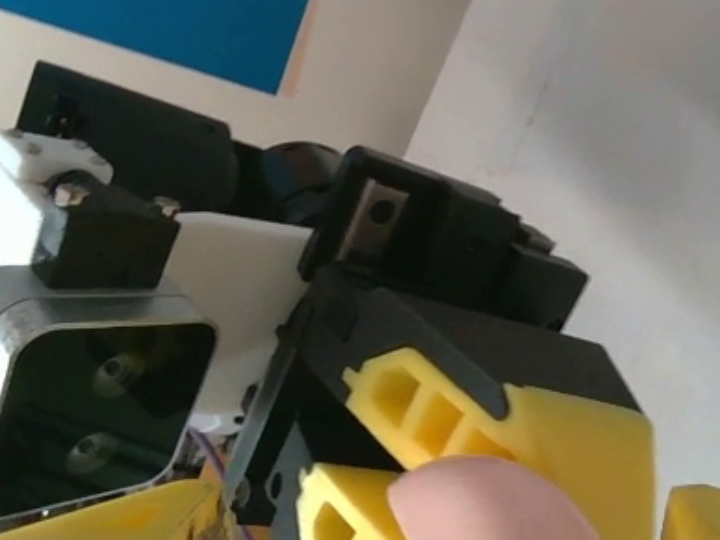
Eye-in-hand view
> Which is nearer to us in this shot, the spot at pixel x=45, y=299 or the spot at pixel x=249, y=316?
The spot at pixel x=45, y=299.
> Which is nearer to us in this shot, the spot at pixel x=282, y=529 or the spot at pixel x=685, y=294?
The spot at pixel x=282, y=529.
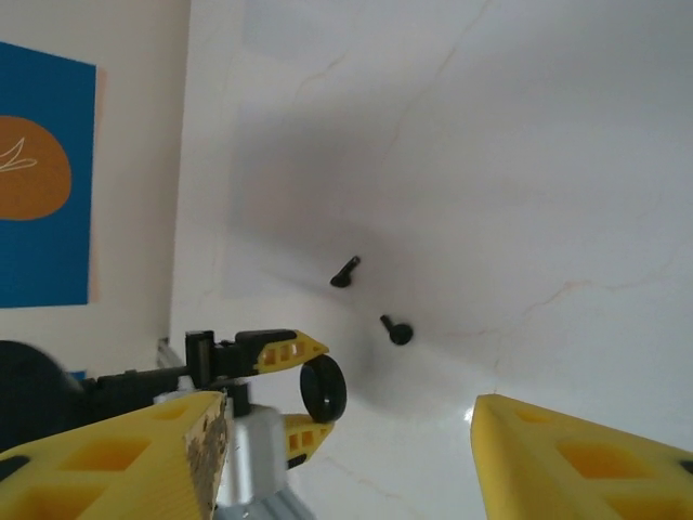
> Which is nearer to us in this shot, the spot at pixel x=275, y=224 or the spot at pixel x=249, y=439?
The spot at pixel x=249, y=439.
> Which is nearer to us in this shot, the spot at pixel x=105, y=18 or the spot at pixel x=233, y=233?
The spot at pixel x=233, y=233.
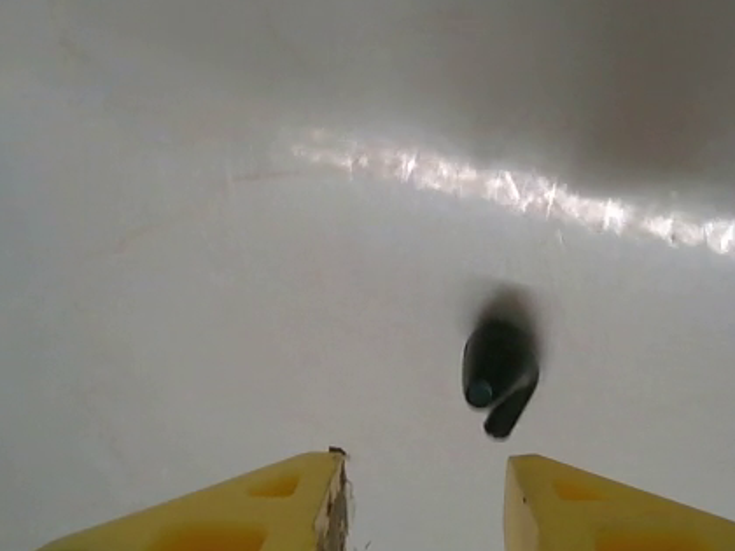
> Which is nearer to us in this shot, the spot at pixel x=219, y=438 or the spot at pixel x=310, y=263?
The spot at pixel x=310, y=263.
